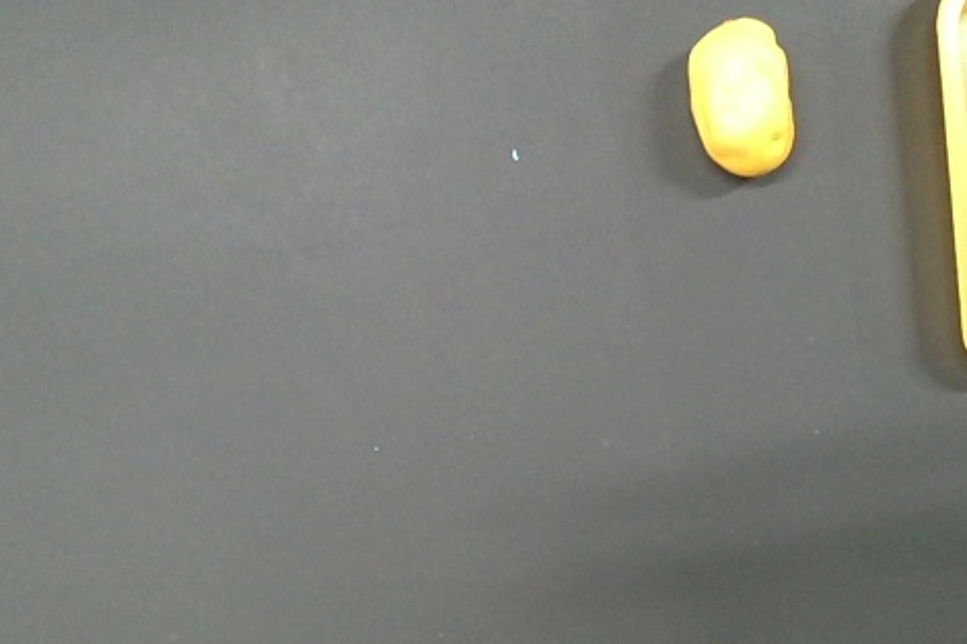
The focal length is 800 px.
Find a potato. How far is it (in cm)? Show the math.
Location: (743, 99)
Endpoints: (732, 18), (749, 178)
Size in pixels = √((749 - 732)² + (178 - 18)²) = 161 px
Real size ≈ 9.5 cm
Depth = focal length × real size / size in pixels = 800 × 9.5 / 161 = 47.2 cm
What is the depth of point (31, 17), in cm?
50.8
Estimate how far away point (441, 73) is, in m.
0.516
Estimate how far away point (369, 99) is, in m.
0.518
